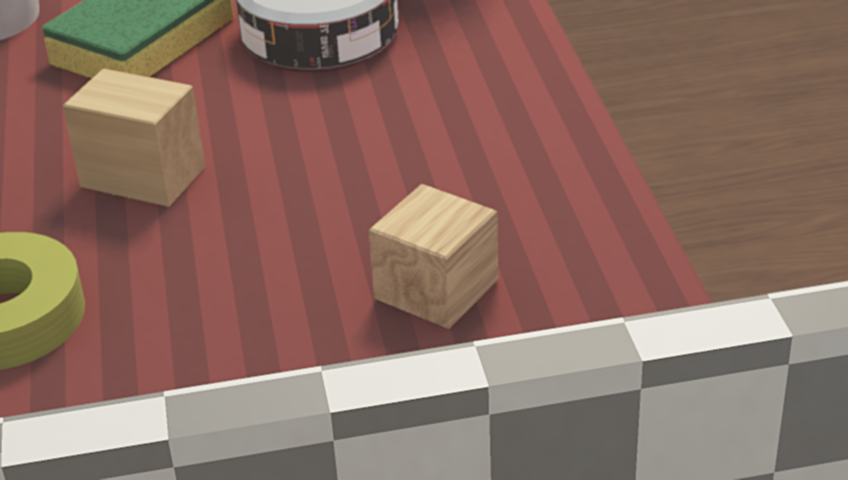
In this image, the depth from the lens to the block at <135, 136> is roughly 69 centimeters.
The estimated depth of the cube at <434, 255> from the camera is 61 centimeters.
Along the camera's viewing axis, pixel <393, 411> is 44 centimeters out.
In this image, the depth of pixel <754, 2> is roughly 218 centimeters.
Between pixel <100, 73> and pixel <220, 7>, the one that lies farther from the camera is pixel <220, 7>.
